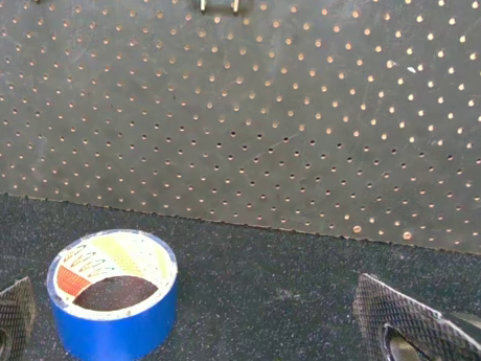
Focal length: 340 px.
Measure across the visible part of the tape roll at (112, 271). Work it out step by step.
Actual size ≈ 8.5 cm
Opposite edges: (49, 295), (176, 295)
Size in pixels = 176 − 49 = 127 px
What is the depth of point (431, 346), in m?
0.069
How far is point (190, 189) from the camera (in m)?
0.368
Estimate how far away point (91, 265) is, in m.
0.286
